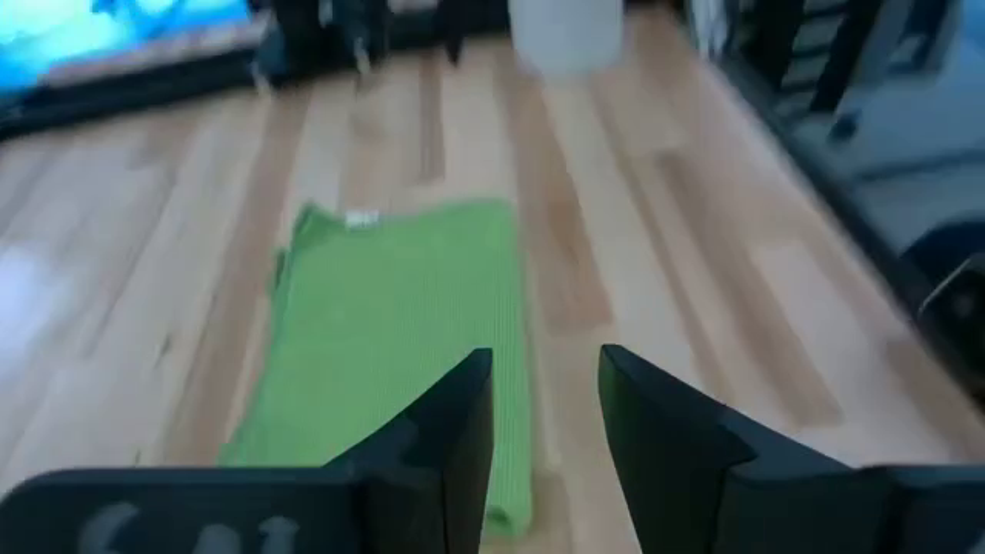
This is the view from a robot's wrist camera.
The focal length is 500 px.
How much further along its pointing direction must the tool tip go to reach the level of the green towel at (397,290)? Around 205 mm forward.
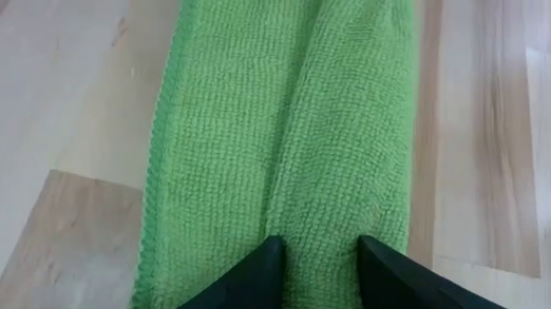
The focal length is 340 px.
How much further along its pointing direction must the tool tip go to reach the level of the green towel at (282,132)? Around 18 mm forward.
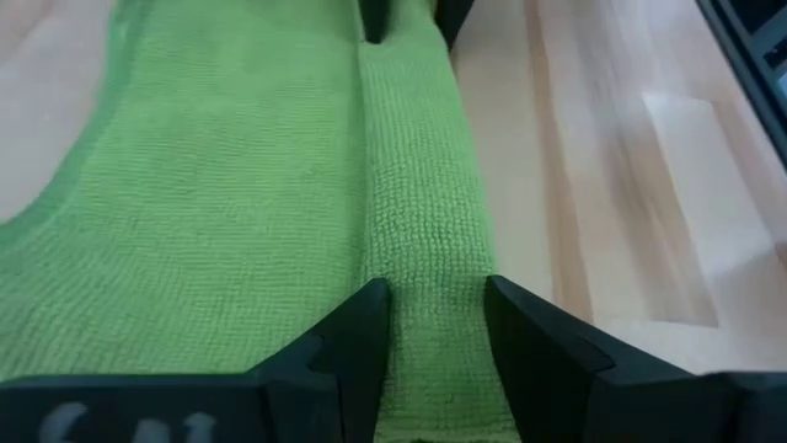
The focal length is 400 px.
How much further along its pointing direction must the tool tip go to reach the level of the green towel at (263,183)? Around 43 mm forward.
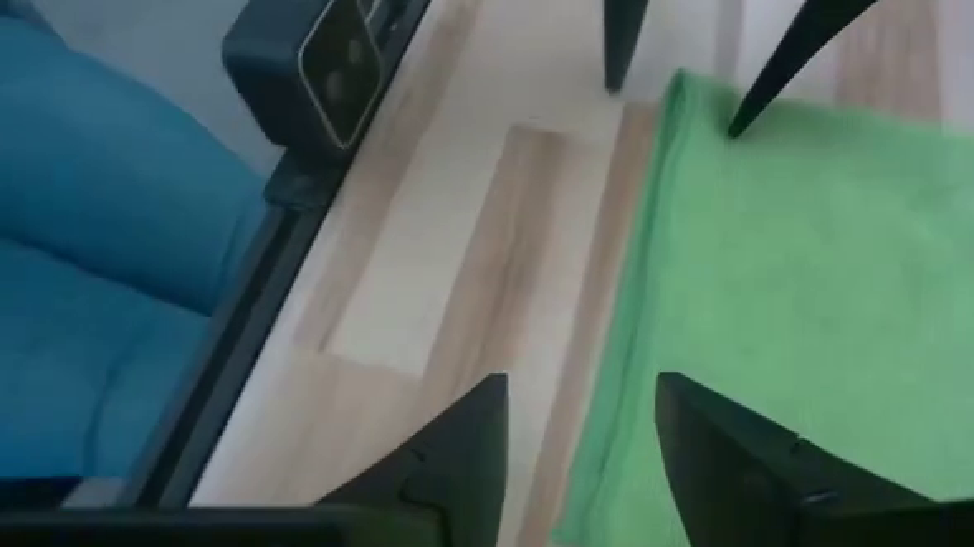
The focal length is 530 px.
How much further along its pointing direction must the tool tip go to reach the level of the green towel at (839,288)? Around 84 mm forward.
